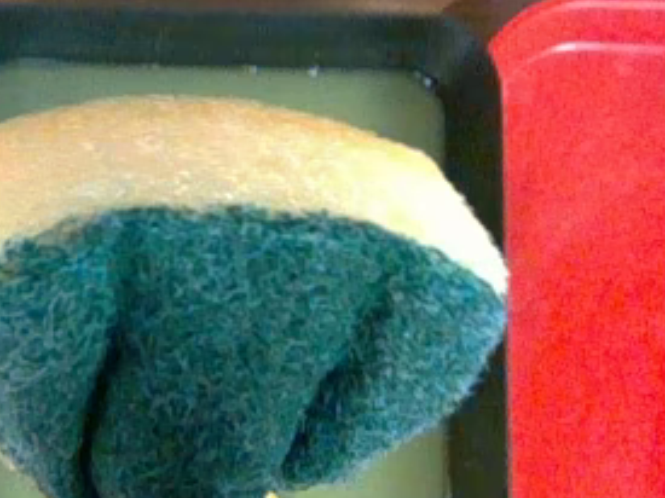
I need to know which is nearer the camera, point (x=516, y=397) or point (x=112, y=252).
Point (x=112, y=252).

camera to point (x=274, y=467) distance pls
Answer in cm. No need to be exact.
Around 7 cm.

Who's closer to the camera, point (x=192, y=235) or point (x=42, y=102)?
Point (x=192, y=235).

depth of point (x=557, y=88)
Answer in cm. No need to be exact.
Around 31 cm.

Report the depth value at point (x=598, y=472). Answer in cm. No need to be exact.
Around 29 cm.

